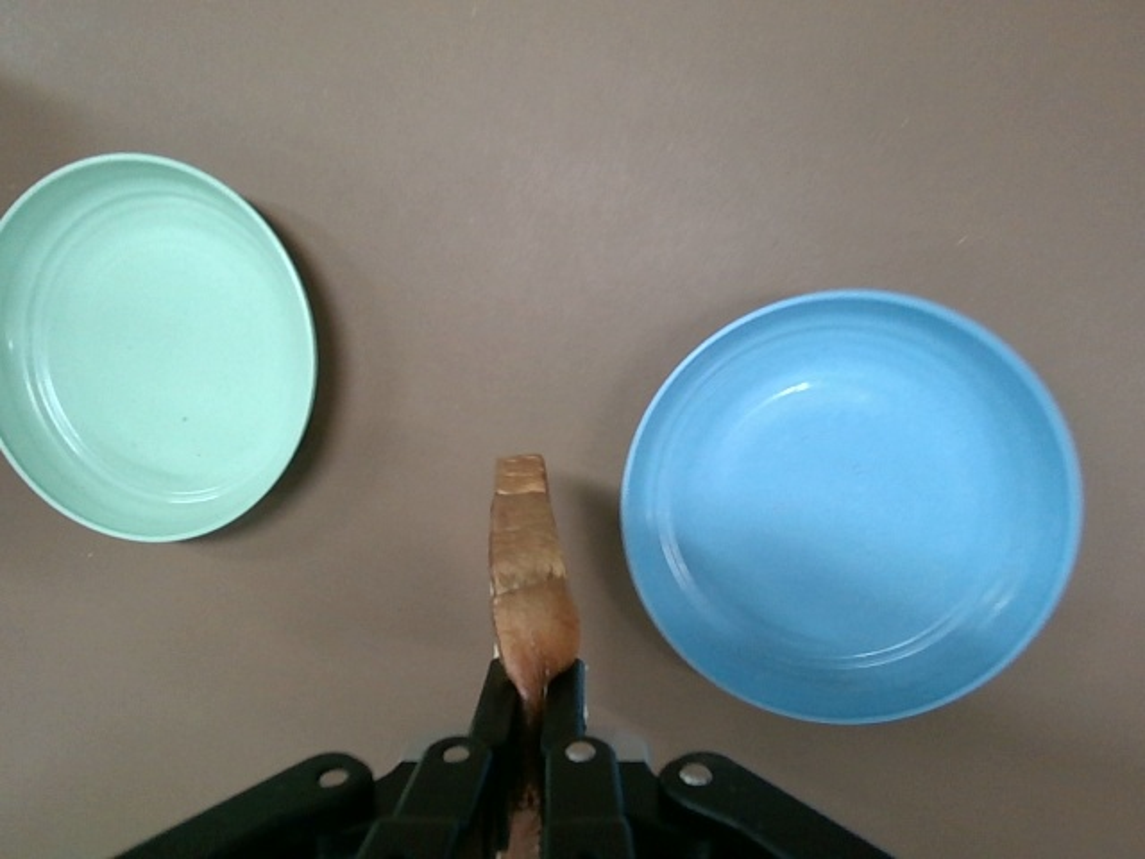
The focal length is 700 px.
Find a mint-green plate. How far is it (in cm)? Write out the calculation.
Position in the image: (156, 330)
Opposite edges: (158, 158), (158, 541)
Apparent size = 541 - 158 = 383 px
Real size ≈ 19.9 cm
Distance from the camera = focal length · real size / apparent size = 700 · 19.9 / 383 = 36.4 cm
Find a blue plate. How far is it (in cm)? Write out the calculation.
Position in the image: (852, 496)
Opposite edges: (634, 579), (1068, 434)
Apparent size = √((1068 - 634)² + (579 - 434)²) = 458 px
Real size ≈ 19.8 cm
Distance from the camera = focal length · real size / apparent size = 700 · 19.8 / 458 = 30.3 cm
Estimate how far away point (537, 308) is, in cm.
34.4
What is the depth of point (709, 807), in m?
0.101
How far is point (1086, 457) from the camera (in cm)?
31.0
